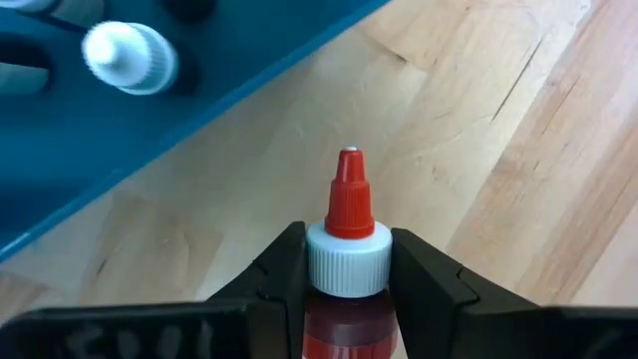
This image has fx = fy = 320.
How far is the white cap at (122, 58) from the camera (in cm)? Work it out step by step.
Physical size ≈ 2.2 cm
Edge pixels: (85, 58), (177, 58)
Apparent size = 177 − 85 = 92 px
Depth = focal length × physical size ÷ apparent size = 320 × 2.2 ÷ 92 = 7.7 cm
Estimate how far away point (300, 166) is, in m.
0.129
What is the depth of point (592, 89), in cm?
13.6
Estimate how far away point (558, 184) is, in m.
0.146
